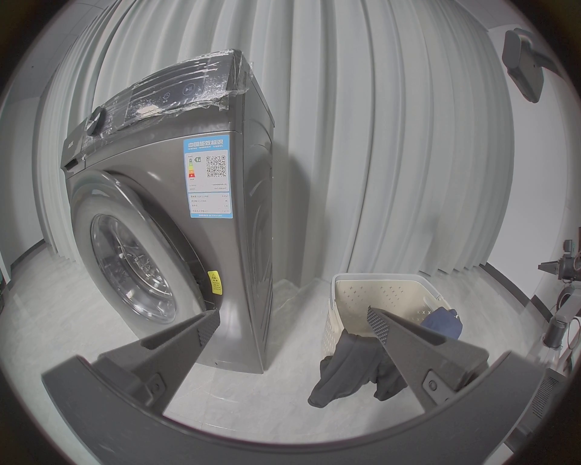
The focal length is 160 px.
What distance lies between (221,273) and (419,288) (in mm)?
644

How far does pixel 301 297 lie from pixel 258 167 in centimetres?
74.0

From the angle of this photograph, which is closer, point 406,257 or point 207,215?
point 207,215

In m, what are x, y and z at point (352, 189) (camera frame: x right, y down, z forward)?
(0.291, -0.200, 0.696)

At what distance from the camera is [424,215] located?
0.79 meters

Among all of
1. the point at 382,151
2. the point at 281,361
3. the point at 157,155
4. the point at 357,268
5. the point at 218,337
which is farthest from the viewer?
the point at 357,268

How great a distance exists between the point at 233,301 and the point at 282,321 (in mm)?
515

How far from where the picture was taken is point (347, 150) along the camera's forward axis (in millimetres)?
651

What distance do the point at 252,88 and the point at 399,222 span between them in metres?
0.93

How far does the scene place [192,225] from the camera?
21.2 cm

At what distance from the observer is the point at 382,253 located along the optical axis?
901mm

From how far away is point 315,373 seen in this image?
46.7cm

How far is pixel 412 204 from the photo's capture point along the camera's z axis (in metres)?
0.73

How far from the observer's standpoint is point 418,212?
0.80 metres

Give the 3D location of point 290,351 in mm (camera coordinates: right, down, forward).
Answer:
(-1, 486, 550)

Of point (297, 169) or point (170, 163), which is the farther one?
point (297, 169)

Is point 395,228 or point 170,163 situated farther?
point 395,228

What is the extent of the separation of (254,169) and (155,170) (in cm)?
16.5

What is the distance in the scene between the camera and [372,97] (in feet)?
1.68

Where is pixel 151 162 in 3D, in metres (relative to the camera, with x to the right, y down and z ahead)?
(-0.201, -0.102, 0.170)

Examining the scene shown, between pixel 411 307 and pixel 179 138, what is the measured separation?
0.81 meters

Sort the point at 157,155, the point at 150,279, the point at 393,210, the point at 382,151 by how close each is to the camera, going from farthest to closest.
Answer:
the point at 393,210 → the point at 382,151 → the point at 150,279 → the point at 157,155

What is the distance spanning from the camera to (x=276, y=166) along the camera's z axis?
653 millimetres
